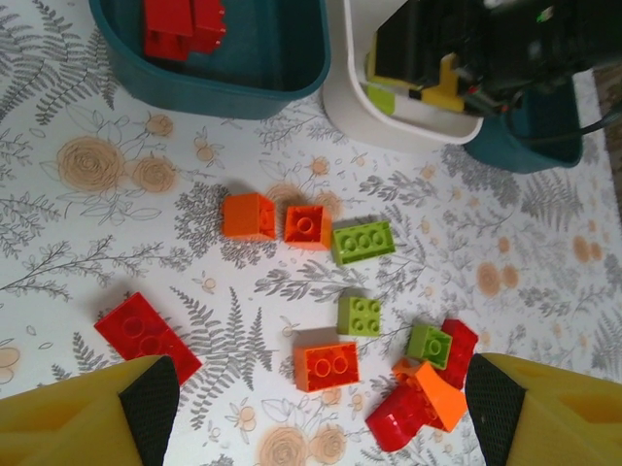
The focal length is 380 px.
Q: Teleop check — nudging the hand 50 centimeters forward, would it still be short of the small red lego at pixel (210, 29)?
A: no
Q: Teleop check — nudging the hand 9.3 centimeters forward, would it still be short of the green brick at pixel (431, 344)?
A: yes
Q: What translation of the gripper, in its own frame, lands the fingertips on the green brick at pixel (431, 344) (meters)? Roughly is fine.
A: right: 0.10 meters / down: 0.17 meters / forward: 0.20 meters
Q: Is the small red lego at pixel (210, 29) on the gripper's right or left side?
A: left
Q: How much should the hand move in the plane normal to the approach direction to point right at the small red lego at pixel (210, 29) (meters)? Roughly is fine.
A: left: 0.08 meters / up: 0.09 meters
